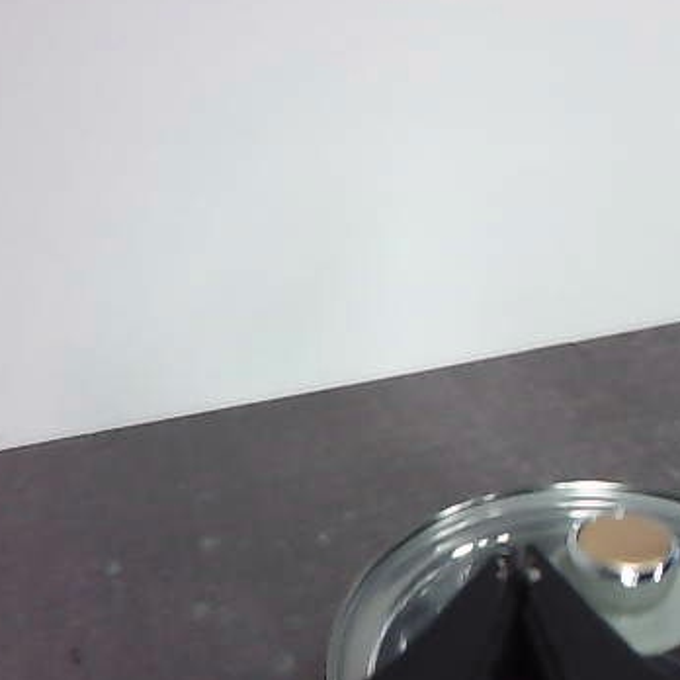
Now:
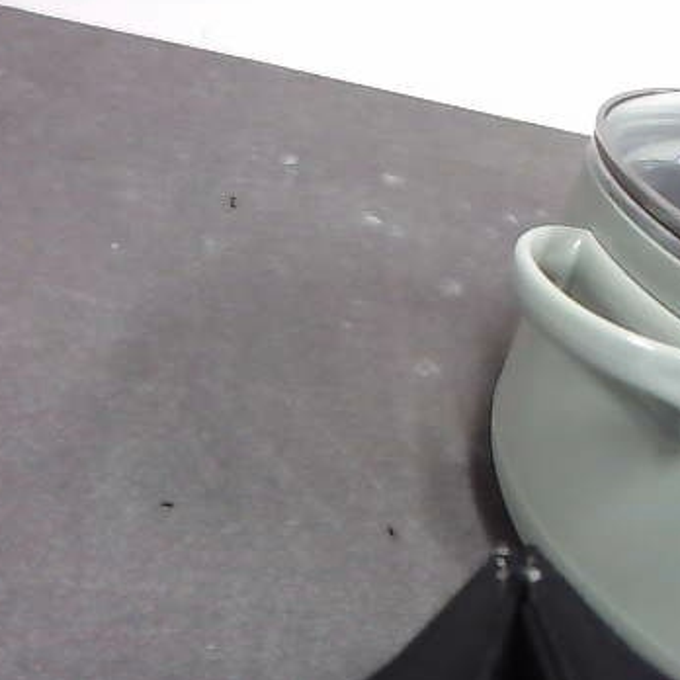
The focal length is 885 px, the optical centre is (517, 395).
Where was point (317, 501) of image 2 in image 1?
out of view
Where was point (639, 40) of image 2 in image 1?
[388, 293]
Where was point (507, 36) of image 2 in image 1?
[272, 332]
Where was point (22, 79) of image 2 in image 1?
out of view
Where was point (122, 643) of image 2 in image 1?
out of view
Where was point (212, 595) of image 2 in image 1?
out of view
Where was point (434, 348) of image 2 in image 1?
out of view
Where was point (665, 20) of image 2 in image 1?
[404, 271]
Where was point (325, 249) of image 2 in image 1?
[164, 674]
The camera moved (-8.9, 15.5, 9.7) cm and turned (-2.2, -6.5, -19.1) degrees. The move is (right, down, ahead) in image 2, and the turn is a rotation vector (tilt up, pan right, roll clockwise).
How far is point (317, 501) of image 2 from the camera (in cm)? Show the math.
In image 1: out of view, so can't triangulate
Estimated depth ≈ 30.7 cm
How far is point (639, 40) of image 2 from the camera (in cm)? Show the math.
In image 1: (388, 293)
Lens distortion: small
Corrected for the turn = (388, 293) rotated by (2.2, 6.5, 19.1) degrees = (533, 240)
Parallax in y = 240 − 40 = 200 px
Pixels from centre = 240 − 395 = -155 px
Depth = (focal length × move down − pixels from centre × move ahead) / parallax = (885 × 15.5 − (-155) × 9.7) / 200 = (13717.5 − (-1503.5)) / 200 = 15221 / 200 = 76.1 cm
